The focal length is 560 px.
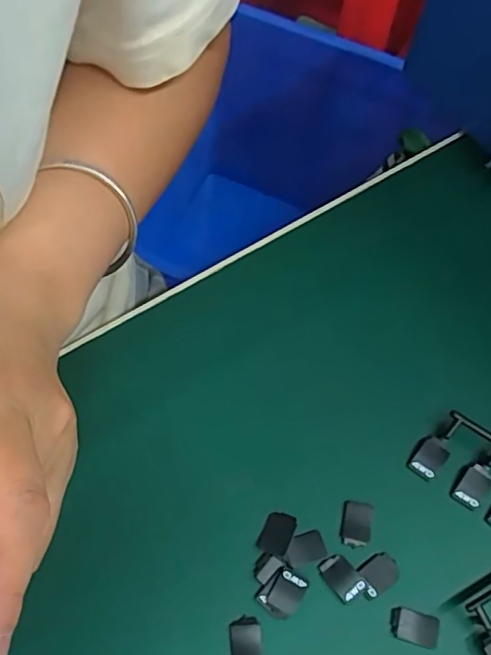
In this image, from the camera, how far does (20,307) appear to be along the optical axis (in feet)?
0.634

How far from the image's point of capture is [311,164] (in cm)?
107.5

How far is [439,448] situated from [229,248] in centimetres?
93.5

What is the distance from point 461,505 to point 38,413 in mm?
164

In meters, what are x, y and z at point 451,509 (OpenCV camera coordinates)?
(0.080, 0.072, 0.219)

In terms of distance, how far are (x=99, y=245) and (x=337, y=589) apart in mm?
168

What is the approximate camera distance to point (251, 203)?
1.120m

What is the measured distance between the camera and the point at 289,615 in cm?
18.9

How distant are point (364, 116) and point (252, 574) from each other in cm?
95.0

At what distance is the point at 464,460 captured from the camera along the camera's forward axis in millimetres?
230

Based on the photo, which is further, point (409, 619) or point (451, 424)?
point (451, 424)

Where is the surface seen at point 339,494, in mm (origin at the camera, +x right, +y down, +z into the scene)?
(37, 67, 217)

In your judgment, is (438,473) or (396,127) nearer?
(438,473)

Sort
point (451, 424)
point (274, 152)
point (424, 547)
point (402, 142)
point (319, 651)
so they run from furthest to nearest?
point (274, 152) > point (402, 142) > point (451, 424) > point (424, 547) > point (319, 651)

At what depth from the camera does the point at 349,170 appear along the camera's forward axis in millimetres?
1046

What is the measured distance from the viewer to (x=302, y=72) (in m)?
1.060

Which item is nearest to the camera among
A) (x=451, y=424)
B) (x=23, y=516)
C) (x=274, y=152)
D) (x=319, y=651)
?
(x=23, y=516)

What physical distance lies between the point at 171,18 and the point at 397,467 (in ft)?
0.668

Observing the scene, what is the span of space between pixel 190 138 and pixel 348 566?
0.722ft

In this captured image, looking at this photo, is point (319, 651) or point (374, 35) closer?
point (319, 651)

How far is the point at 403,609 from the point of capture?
0.196 m

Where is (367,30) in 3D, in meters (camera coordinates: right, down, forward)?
(0.186, -0.455, 1.007)

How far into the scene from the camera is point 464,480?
0.732ft
